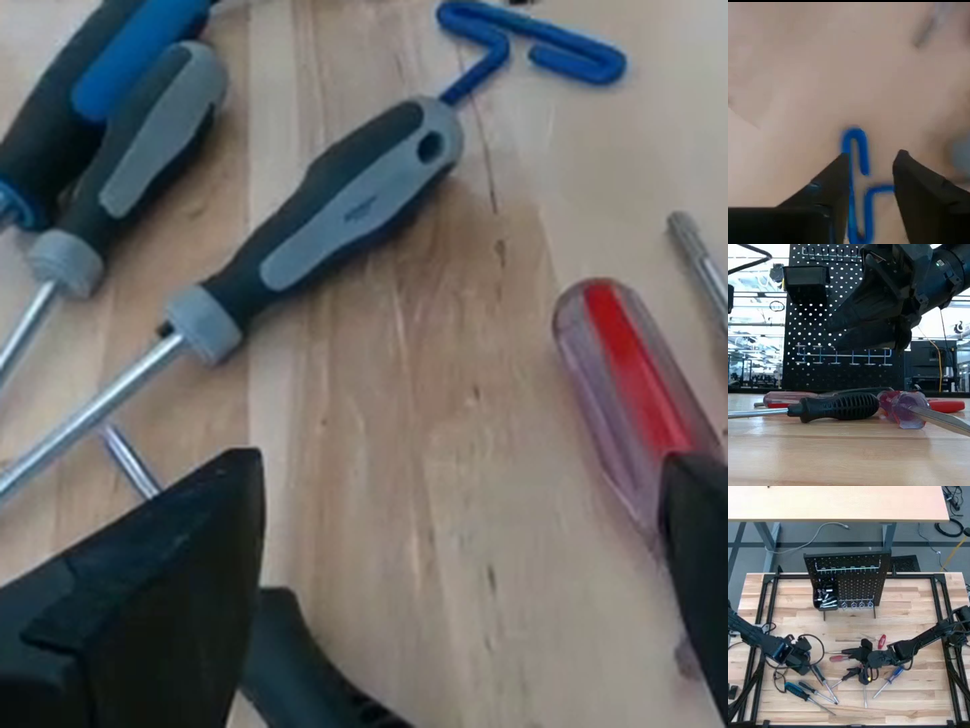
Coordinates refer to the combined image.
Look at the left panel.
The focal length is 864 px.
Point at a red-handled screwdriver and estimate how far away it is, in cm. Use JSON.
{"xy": [638, 403], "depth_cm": 18.2}
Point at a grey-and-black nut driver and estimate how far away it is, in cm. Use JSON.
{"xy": [289, 222], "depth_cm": 23.4}
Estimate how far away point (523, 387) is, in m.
0.215
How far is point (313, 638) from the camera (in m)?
0.173
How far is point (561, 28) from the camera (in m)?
0.295
